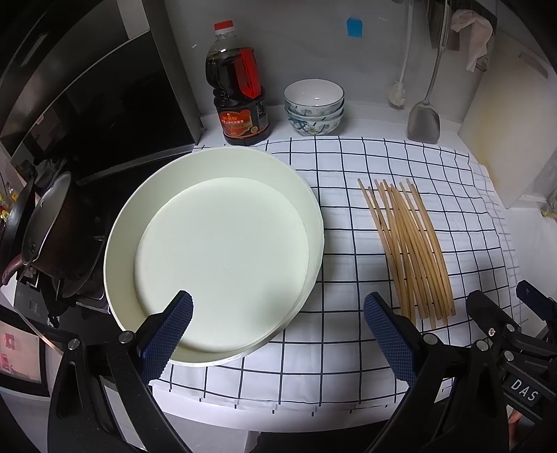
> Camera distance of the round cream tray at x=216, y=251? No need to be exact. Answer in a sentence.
From the look of it, the round cream tray at x=216, y=251 is 276 millimetres from the camera.
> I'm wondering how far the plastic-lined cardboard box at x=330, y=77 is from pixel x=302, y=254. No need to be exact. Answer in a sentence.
I don't see a plastic-lined cardboard box.
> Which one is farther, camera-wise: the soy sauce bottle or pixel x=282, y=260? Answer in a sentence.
Given the soy sauce bottle and pixel x=282, y=260, the farther one from the lens is the soy sauce bottle.
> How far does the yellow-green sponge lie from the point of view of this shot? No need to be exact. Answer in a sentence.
There isn't a yellow-green sponge in this view.
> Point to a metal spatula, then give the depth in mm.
x=426, y=112, 326 millimetres
